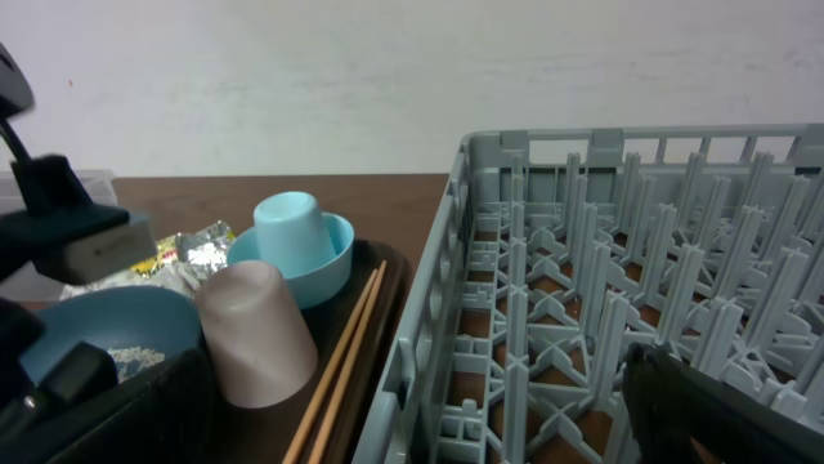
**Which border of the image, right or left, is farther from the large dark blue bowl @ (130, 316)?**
right

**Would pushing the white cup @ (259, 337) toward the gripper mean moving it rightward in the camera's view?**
yes

